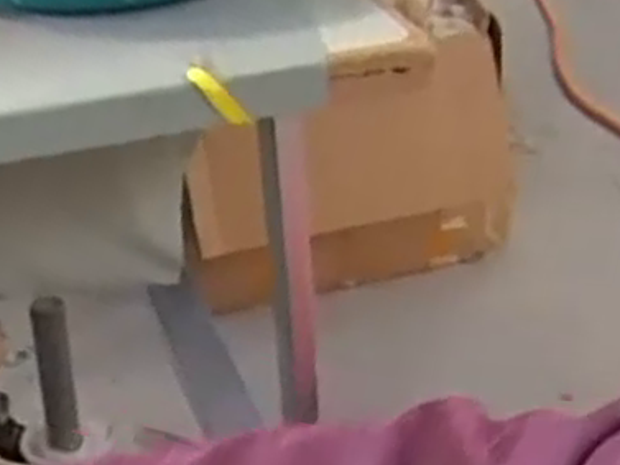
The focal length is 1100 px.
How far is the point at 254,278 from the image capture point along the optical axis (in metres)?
1.471

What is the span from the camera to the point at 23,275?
719mm

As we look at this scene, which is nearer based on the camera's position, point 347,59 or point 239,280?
point 347,59

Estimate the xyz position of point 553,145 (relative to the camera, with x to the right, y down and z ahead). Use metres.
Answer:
(0.421, -0.151, 1.872)

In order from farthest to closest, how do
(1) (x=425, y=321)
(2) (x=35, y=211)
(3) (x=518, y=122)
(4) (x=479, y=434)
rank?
(3) (x=518, y=122), (1) (x=425, y=321), (2) (x=35, y=211), (4) (x=479, y=434)

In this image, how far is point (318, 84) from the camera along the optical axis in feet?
1.838

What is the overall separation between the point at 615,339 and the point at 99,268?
3.650 feet

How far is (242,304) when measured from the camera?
1.494m

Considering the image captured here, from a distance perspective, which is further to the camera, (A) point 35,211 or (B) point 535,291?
(B) point 535,291

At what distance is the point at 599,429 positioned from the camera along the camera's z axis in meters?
0.335

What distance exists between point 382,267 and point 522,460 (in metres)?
1.237

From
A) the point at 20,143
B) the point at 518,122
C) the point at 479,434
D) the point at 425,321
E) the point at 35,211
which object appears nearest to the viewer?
the point at 479,434

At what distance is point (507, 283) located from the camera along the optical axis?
1.651 meters

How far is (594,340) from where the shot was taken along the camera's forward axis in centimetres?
164.2

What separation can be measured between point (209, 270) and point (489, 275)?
0.440 meters

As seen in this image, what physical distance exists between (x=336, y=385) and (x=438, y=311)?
0.191 metres

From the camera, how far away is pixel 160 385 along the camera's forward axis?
4.754 ft

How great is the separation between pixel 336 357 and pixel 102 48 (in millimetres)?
1045

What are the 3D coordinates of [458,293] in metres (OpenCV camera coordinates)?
(0.222, 0.091, 1.639)

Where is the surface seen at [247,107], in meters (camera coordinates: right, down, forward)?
(-0.031, -0.063, 0.556)

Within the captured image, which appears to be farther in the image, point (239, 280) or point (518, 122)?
point (518, 122)

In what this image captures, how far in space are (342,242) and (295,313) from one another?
26.44 inches

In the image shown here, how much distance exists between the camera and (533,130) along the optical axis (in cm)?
190.9
